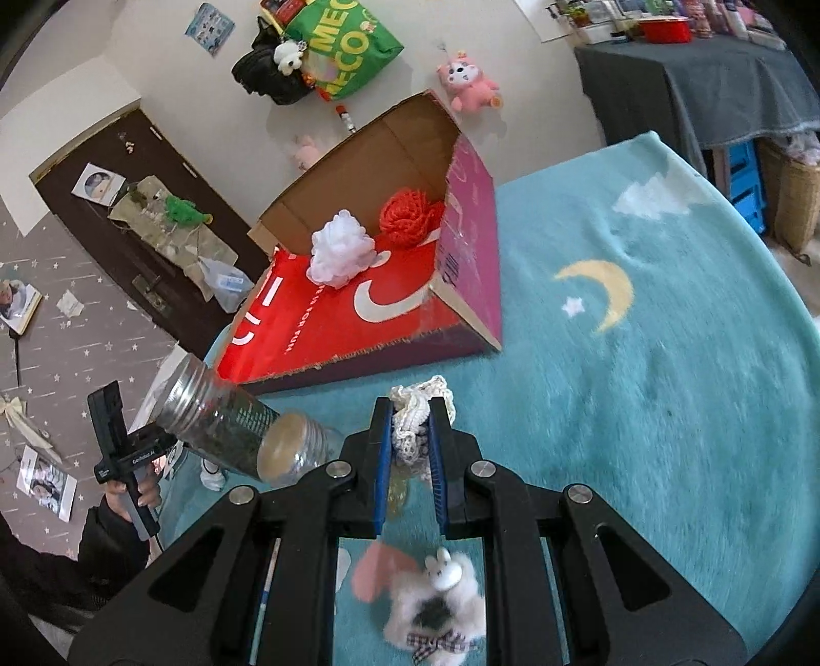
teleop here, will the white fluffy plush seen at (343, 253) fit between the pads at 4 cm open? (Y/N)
N
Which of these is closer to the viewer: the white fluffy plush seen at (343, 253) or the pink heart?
pink heart
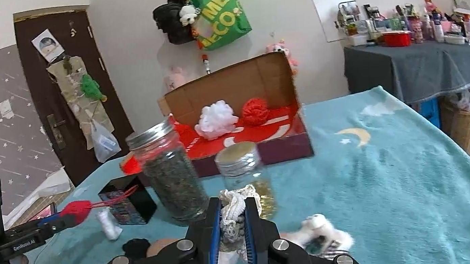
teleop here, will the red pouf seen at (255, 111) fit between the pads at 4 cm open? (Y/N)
N
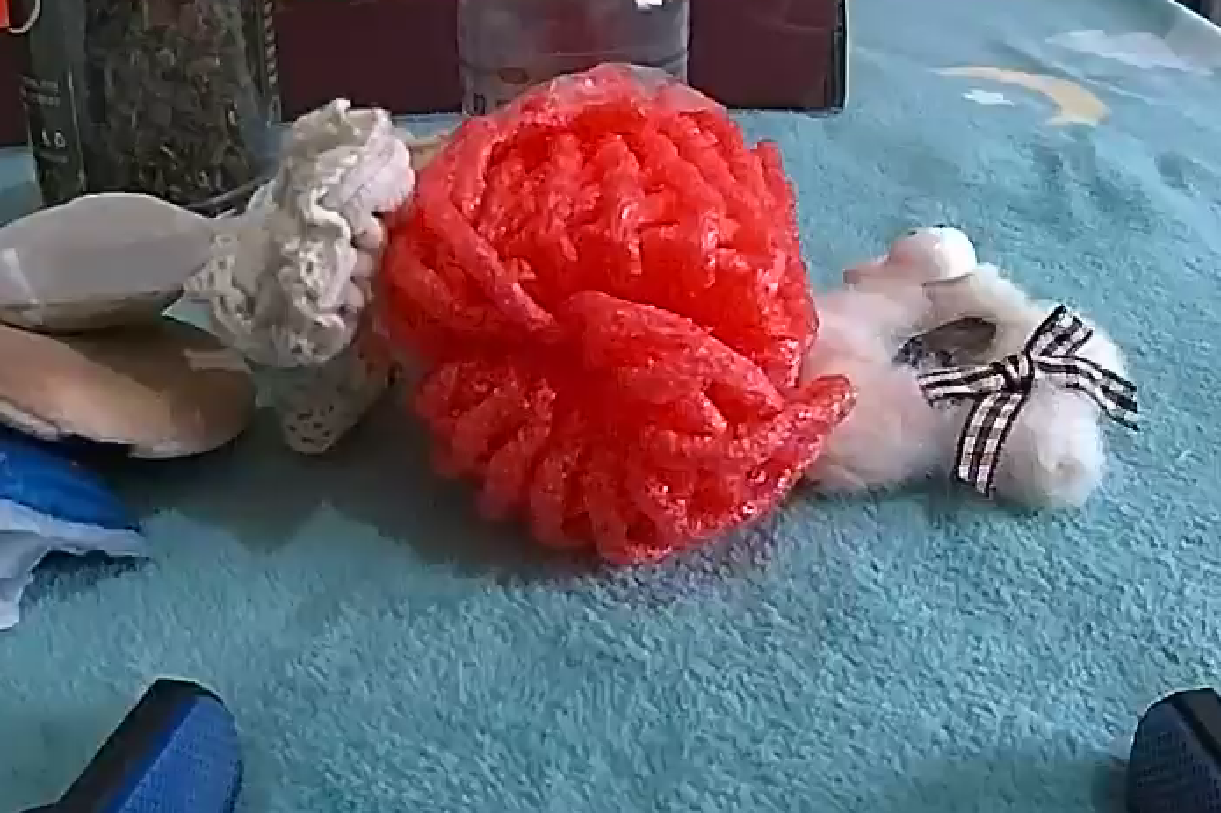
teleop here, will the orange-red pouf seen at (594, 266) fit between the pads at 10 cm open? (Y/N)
Y
